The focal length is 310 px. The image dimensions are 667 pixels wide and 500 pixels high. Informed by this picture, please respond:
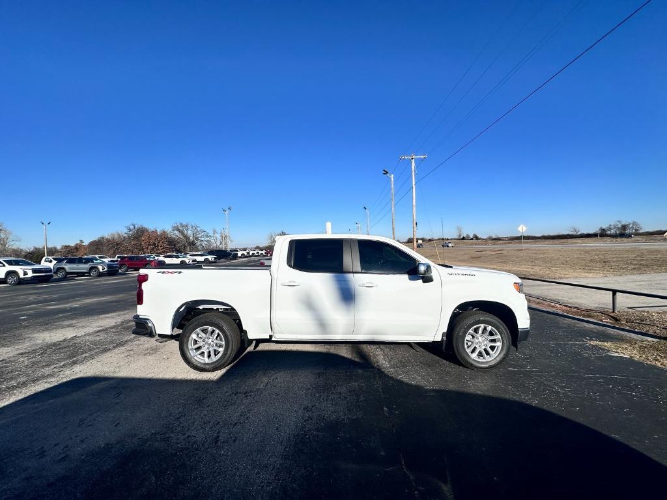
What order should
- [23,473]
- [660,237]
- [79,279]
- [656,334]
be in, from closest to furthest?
[23,473] → [656,334] → [79,279] → [660,237]

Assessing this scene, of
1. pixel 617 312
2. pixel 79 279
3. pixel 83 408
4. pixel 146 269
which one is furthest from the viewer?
pixel 79 279

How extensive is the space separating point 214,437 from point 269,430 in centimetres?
51

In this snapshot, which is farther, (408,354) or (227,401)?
(408,354)

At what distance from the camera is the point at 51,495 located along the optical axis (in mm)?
2189

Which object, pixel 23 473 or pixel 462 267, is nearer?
pixel 23 473

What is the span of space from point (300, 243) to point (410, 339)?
209 cm

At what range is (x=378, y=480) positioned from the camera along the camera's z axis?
2.32m

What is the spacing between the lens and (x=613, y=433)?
2.82m

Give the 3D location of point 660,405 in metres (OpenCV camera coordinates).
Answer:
(3.50, 1.67, 3.28)

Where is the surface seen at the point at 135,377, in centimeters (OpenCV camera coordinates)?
(-268, 173, 415)

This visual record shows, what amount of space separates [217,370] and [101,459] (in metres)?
1.82

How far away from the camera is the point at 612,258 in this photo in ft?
80.0

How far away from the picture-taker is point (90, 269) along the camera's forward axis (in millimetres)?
27000

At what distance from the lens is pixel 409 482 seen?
2.30 metres

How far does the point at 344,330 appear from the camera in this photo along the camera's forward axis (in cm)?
428

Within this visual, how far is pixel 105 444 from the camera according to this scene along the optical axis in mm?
2764

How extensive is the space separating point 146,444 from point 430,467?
2.48 m

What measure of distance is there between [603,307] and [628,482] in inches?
327

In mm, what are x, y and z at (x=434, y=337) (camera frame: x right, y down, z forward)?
(1431, 1238, 4324)

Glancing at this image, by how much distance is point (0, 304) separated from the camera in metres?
11.5

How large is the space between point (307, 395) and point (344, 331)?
1004 mm

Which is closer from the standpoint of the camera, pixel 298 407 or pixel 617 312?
pixel 298 407
